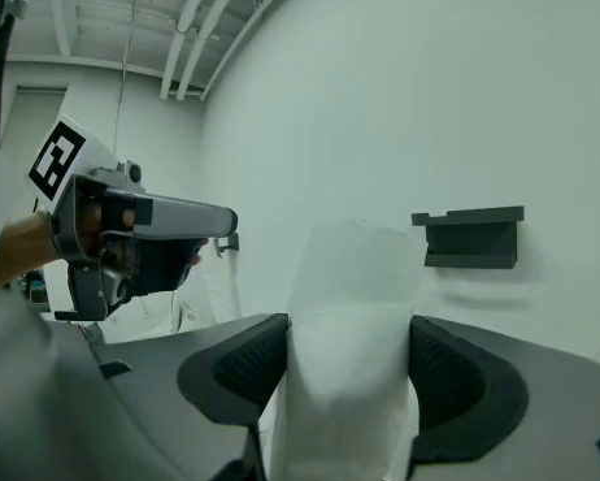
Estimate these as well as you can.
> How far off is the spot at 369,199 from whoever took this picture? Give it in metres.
0.445
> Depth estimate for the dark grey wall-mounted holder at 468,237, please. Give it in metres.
0.273
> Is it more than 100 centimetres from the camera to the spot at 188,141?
Yes
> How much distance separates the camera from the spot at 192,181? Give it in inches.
78.7
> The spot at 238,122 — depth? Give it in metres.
1.106
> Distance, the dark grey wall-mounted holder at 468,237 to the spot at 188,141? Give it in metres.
2.510
